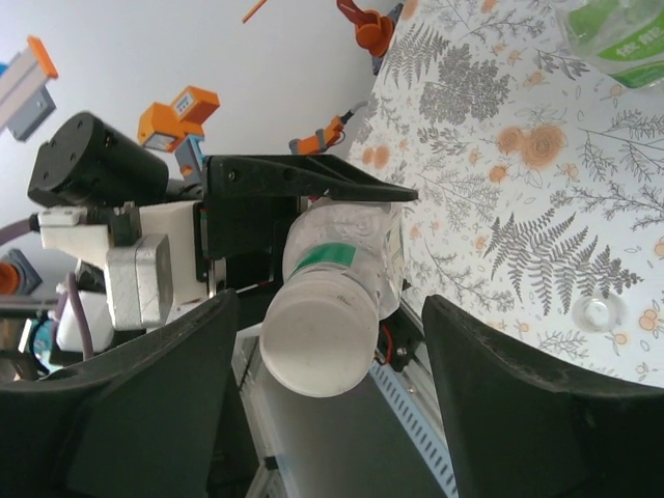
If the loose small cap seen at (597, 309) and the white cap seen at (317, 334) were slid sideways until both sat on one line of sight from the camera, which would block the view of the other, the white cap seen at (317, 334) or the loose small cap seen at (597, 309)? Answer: the white cap
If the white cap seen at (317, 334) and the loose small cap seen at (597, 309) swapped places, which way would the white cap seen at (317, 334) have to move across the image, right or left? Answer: right
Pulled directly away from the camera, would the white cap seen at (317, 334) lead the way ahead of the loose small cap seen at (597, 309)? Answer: no
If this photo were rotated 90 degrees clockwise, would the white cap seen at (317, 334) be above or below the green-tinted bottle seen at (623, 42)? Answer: above
